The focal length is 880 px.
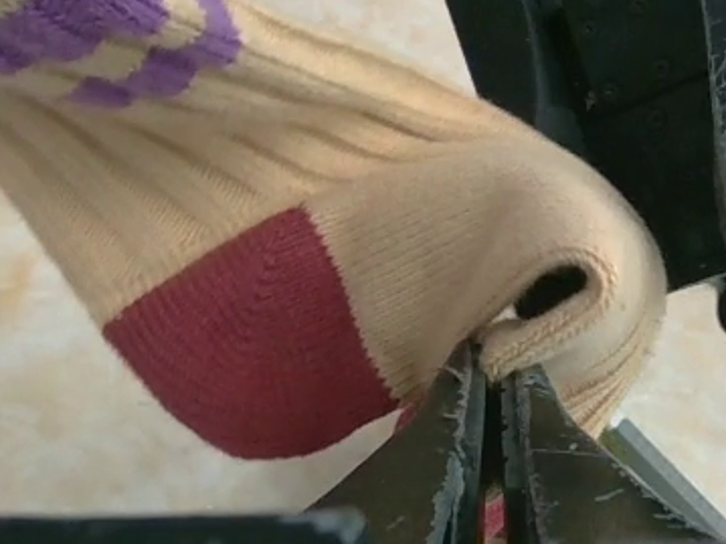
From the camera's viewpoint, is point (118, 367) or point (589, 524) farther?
point (118, 367)

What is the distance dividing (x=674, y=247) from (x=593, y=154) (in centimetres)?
3.3

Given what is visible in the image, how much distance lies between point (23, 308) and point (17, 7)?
1.189 feet

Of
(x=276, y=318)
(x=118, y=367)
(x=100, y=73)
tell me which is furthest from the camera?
(x=118, y=367)

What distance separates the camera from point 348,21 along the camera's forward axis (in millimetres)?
682

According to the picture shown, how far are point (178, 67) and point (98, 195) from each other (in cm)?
2.9

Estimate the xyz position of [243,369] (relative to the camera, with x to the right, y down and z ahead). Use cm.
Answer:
(-2.0, 1.6, 15.4)

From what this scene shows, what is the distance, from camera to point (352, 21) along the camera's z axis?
68.4 cm

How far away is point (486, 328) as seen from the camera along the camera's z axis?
5.53 inches

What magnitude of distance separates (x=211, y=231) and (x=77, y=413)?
0.316 metres

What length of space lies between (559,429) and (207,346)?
72 millimetres

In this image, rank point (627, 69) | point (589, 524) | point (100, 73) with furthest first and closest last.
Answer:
point (627, 69), point (100, 73), point (589, 524)

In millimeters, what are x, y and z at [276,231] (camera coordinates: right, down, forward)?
(-14, -7, 149)

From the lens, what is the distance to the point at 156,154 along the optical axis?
5.70 inches

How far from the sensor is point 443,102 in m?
0.147

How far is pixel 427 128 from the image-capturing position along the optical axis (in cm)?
14.5

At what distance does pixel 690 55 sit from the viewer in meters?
0.214

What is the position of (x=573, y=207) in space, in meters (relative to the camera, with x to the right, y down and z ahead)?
(0.033, -0.010, 0.134)

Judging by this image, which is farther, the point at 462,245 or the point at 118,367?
the point at 118,367

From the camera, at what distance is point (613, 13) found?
0.734ft

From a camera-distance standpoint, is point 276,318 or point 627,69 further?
point 627,69

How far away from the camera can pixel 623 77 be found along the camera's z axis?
8.80 inches
